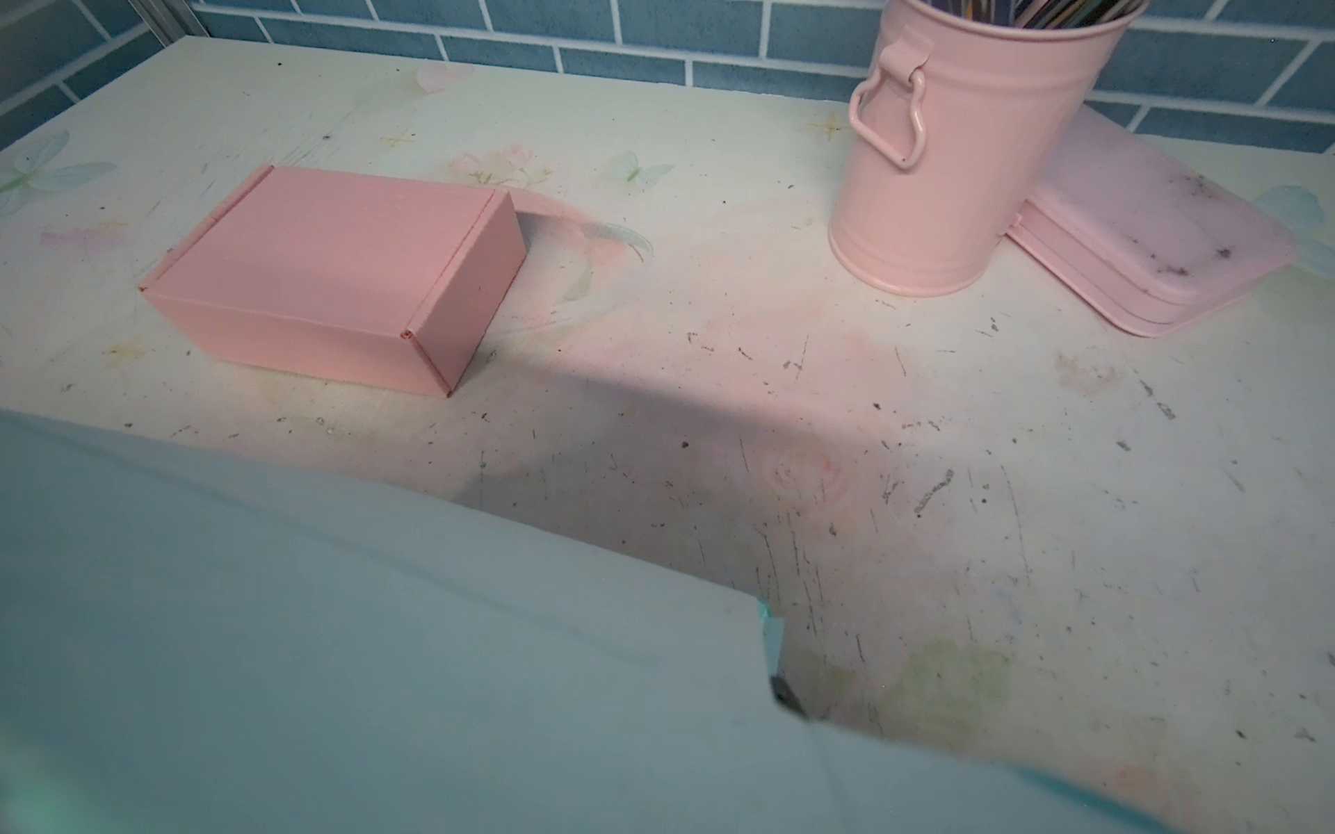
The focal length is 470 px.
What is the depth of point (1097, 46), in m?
0.17
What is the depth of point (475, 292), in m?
0.25
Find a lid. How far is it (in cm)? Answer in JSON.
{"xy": [1184, 238], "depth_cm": 23.4}
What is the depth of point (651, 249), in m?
0.29
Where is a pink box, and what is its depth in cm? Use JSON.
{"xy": [340, 276], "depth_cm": 23.0}
